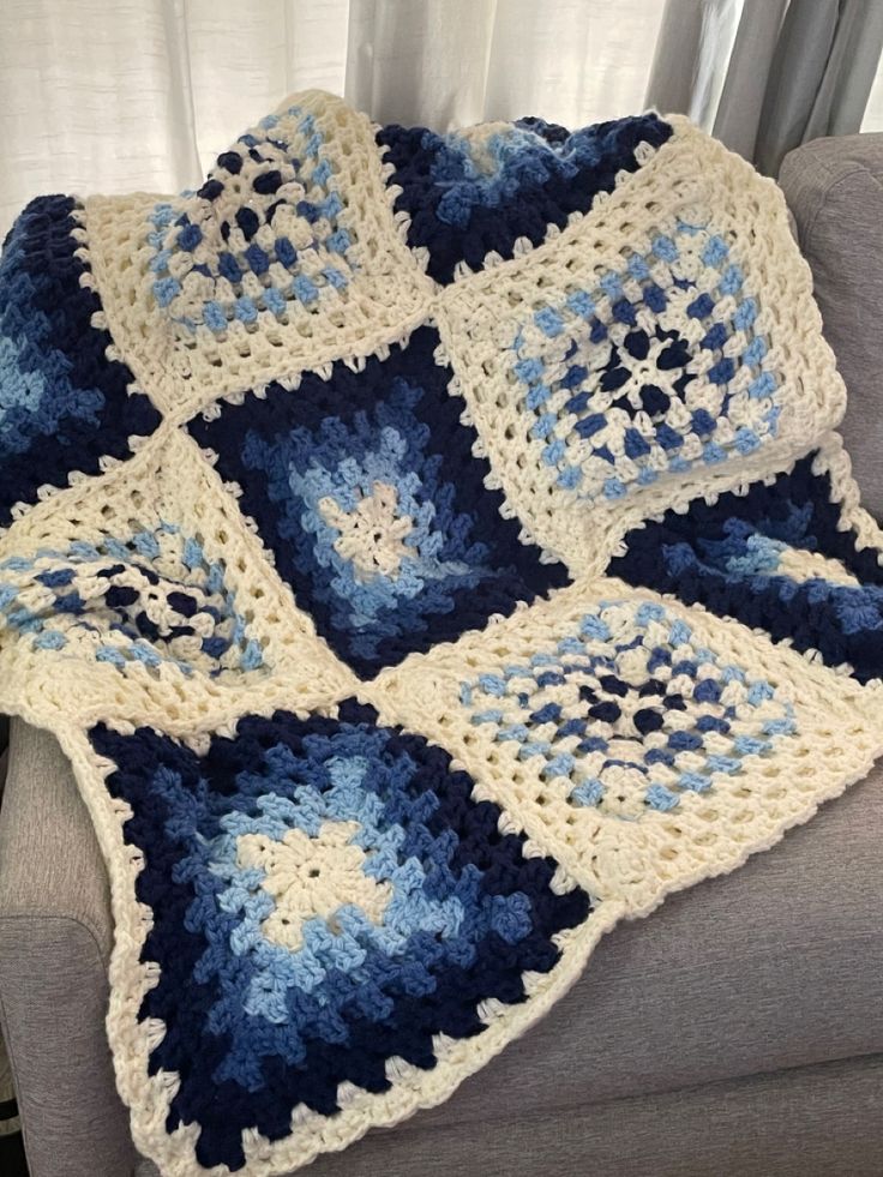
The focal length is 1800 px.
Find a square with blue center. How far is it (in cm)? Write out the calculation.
Position in the image: (379, 506)
Opposite edges: (271, 384), (484, 622)
Apparent size = sqrt((484 - 271)^2 + (622 - 384)^2) = 319 px
Real size: about 27.6 cm
Depth = focal length * real size / apparent size = 1800 * 27.6 / 319 = 155.7 cm
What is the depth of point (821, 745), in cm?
139.7
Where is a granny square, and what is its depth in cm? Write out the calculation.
Position in the image: (320, 913)
Opposite edges: (130, 996), (551, 859)
Apparent size = sqrt((551 - 130)^2 + (996 - 859)^2) = 443 px
Real size: about 31.3 cm
Depth = focal length * real size / apparent size = 1800 * 31.3 / 443 = 127.2 cm
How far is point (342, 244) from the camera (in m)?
1.562
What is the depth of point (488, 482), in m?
1.588
